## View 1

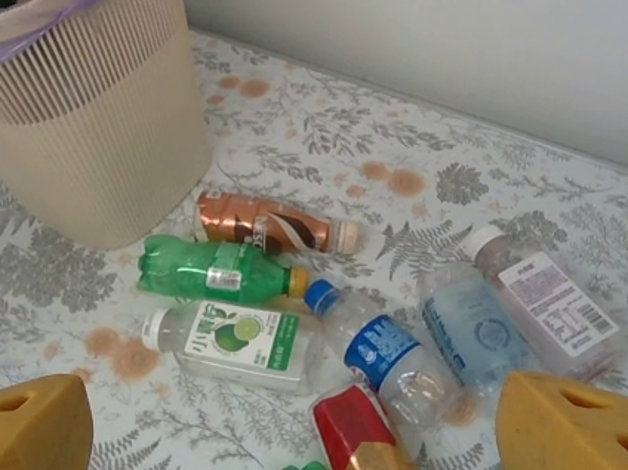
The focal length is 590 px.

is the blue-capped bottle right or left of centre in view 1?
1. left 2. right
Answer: 2. right
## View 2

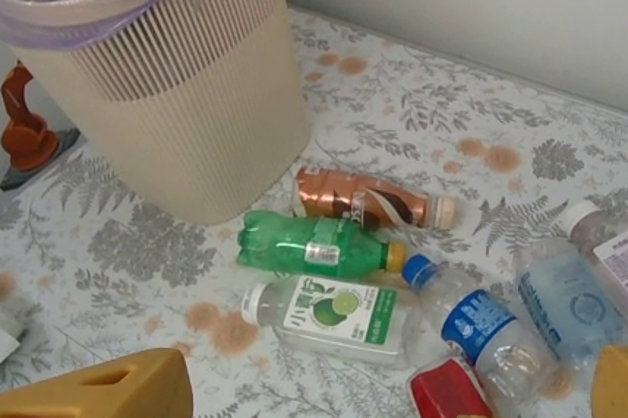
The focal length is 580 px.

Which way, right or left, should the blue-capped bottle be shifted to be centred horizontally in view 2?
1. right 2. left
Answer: 2. left
